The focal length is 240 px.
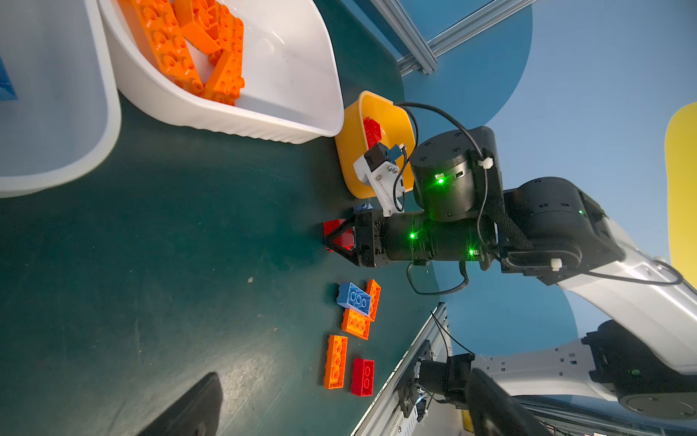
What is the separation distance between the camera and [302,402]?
0.297m

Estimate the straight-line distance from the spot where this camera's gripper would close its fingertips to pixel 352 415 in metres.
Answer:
0.348

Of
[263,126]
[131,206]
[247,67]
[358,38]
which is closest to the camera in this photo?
[131,206]

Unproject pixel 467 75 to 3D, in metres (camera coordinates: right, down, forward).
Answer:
(0.343, -0.410, 0.680)

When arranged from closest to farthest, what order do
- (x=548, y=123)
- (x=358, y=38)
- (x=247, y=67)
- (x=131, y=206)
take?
(x=131, y=206), (x=247, y=67), (x=358, y=38), (x=548, y=123)

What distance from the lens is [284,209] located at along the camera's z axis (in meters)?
0.307

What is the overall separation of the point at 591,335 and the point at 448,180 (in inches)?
14.21

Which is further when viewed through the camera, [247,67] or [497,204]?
[247,67]

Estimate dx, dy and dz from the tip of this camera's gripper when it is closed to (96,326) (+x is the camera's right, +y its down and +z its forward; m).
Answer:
(-0.169, 0.010, 0.070)

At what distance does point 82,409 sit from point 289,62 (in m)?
0.387

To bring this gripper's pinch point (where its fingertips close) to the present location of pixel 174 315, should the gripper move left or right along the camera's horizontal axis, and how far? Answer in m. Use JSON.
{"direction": "left", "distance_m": 0.141}

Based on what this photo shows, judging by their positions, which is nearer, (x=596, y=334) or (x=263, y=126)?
(x=263, y=126)

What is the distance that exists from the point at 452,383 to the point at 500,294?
0.345 meters

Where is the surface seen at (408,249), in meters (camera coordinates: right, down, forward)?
(0.074, 0.019, 0.283)

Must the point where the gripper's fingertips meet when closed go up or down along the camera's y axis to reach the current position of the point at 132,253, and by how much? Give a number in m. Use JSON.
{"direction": "up", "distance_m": 0.036}

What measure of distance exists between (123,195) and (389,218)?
25.4cm

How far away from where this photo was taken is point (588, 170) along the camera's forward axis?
58.0 centimetres

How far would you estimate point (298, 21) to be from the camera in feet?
1.025

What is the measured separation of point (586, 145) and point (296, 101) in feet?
2.239

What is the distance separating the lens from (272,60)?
1.036 ft

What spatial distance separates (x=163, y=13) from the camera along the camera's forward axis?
197 millimetres

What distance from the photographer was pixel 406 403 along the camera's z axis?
19.65 inches

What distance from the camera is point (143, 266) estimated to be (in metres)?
0.190

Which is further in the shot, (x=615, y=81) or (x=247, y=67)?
(x=615, y=81)

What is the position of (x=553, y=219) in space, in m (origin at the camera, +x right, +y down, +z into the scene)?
(0.174, -0.010, 0.203)

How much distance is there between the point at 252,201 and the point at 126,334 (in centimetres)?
15.0

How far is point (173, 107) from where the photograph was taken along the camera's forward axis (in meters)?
0.184
